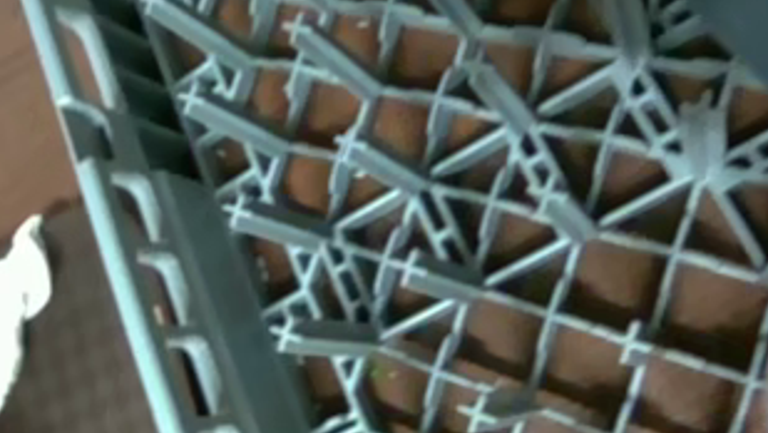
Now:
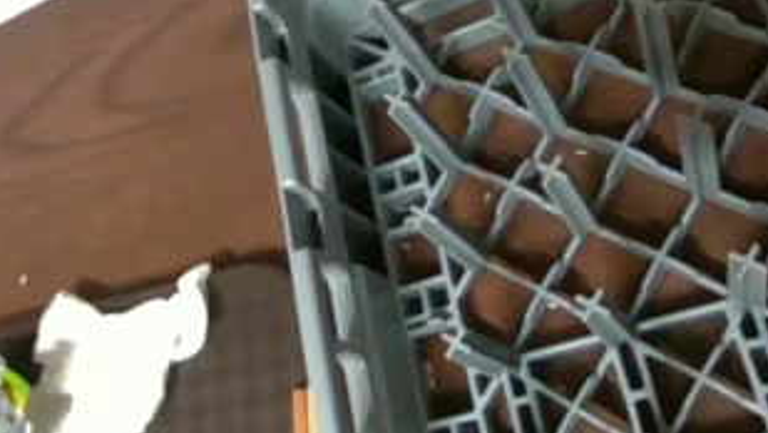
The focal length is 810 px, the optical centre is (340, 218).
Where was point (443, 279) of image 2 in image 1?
[253, 173]
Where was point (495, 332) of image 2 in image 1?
[311, 211]
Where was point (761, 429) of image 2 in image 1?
[552, 236]
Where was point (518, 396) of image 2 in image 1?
[337, 265]
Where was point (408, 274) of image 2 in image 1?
[223, 177]
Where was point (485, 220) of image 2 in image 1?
[284, 108]
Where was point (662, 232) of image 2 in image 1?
[438, 78]
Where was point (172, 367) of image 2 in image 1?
[25, 324]
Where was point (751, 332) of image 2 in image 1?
[531, 150]
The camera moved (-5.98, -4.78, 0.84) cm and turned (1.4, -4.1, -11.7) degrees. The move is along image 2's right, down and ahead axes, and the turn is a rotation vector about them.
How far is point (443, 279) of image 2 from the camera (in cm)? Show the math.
Match in image 1: (253, 173)
Lens distortion: small
With the camera's turn undone = (253, 173) rotated by (-1.4, 4.1, 11.7) degrees = (320, 182)
Parallax in x = 320 - 443 = -123 px
Pixels from centre = 320 - 340 = -20 px
Depth = (focal length · move right - pixels from centre · move ahead) / parallax = (810 · (-5.98) - (-20) · 0.84) / (-123) = (-4843.8 - (-16.8)) / (-123) = -4827 / (-123) = 39.2 cm
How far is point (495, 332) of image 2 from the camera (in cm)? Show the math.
Match in image 1: (311, 211)
Lens distortion: small
With the camera's turn undone = (311, 211) rotated by (-1.4, 4.1, 11.7) degrees = (369, 231)
Parallax in x = 369 - 495 = -126 px
Pixels from centre = 369 - 340 = 29 px
Depth = (focal length · move right - pixels from centre · move ahead) / parallax = (810 · (-5.98) - 29 · 0.84) / (-126) = (-4843.8 - 24.36) / (-126) = -4868.16 / (-126) = 38.6 cm
